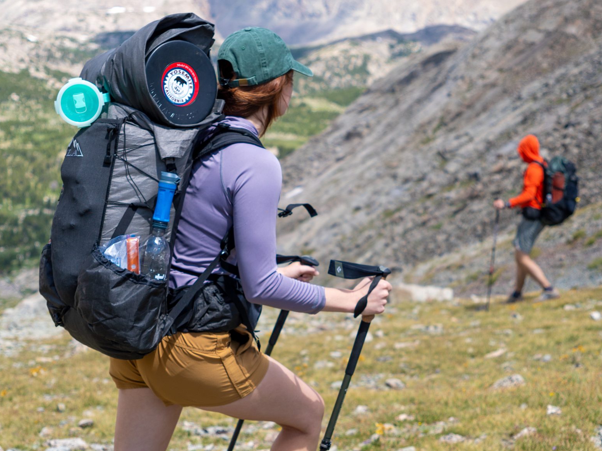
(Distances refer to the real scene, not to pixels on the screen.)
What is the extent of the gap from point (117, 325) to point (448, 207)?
1521 inches

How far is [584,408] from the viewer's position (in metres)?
7.63

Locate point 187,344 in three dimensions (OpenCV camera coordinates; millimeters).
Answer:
(-642, 674, 3457)

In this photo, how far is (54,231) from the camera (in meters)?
3.40

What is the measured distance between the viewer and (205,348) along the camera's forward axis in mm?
3485

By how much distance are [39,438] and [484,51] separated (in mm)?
57719

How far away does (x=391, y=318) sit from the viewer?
19.6 meters

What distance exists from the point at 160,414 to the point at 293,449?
2.99 feet

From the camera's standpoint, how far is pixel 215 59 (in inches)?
155

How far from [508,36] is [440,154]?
17491 millimetres

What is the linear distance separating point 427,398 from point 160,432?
21.4 ft

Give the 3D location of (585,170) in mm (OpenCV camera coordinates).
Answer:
(16199, -3102, 34503)

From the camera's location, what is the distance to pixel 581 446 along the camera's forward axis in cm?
660

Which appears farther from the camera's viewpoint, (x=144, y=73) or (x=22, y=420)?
(x=22, y=420)

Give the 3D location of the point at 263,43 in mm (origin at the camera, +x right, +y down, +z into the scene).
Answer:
(-216, -1072, 3699)

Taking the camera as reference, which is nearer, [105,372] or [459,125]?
[105,372]

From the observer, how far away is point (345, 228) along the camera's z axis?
47539 millimetres

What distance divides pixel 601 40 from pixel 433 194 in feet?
62.7

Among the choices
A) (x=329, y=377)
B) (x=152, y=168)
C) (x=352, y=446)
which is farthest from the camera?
(x=329, y=377)

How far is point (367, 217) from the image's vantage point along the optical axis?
154 feet

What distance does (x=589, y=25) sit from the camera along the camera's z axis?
5065 cm

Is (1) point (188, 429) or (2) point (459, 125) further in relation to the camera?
(2) point (459, 125)

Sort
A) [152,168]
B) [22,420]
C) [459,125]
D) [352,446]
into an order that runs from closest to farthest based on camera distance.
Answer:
[152,168] < [352,446] < [22,420] < [459,125]
